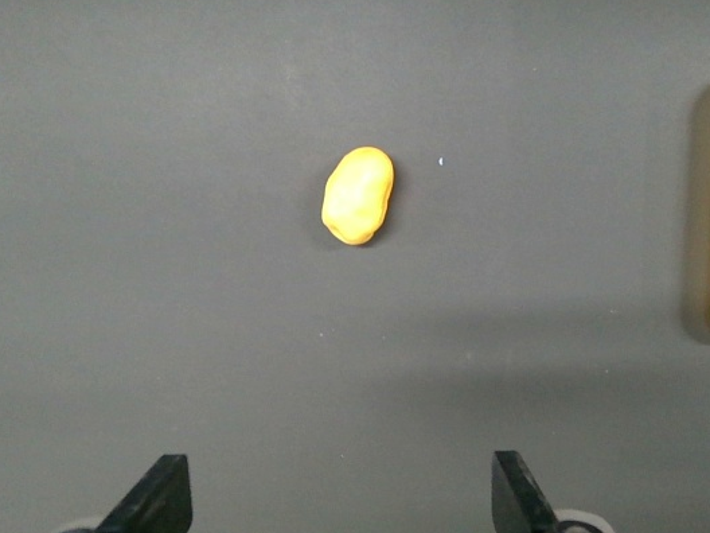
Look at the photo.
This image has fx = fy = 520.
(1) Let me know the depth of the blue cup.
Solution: I don't see any blue cup in this image.
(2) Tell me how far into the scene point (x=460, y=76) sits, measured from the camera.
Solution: 509 millimeters
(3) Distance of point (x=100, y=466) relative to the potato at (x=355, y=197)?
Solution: 451 millimeters
